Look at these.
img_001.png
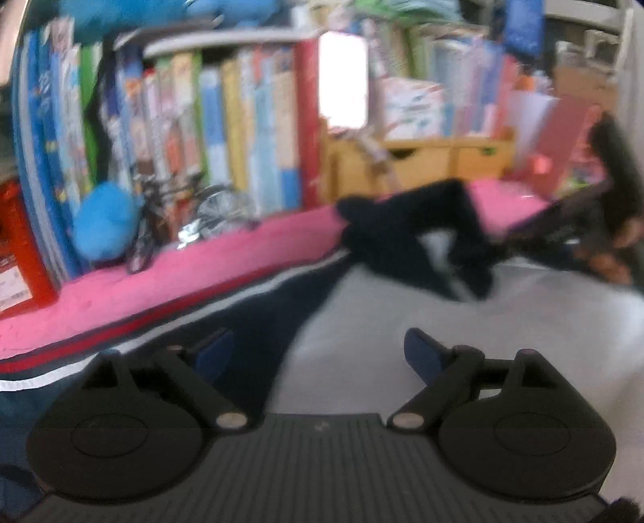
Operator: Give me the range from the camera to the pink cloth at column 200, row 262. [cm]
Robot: 27.7
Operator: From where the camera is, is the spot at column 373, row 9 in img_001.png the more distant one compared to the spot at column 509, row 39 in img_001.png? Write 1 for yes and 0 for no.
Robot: 0
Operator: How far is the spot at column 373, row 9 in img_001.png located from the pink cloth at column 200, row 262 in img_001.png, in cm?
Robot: 48.3
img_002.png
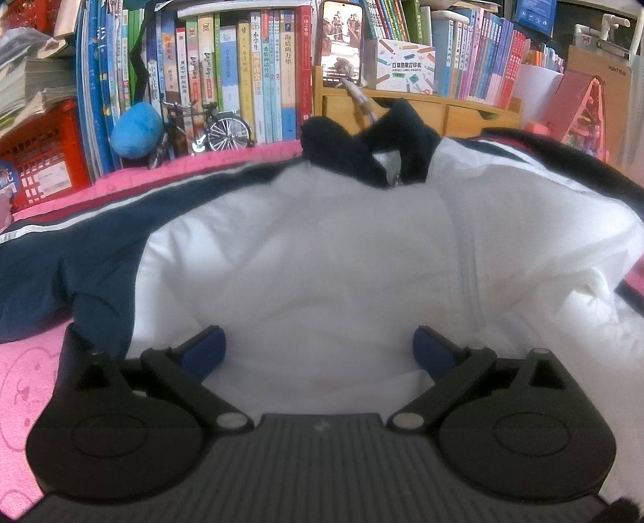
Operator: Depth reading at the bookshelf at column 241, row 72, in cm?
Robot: 37.8
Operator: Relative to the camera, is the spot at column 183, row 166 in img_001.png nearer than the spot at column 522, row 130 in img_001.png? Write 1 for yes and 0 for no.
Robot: 1
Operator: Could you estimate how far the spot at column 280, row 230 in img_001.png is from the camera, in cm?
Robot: 33.5
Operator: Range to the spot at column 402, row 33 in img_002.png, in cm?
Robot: 42.4
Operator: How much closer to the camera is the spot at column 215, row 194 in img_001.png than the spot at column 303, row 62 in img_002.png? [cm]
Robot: 5.7
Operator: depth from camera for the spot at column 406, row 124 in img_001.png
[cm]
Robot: 39.2
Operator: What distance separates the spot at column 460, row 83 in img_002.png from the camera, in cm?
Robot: 46.2
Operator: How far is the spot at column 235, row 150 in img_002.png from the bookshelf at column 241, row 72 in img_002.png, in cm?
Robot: 13.1
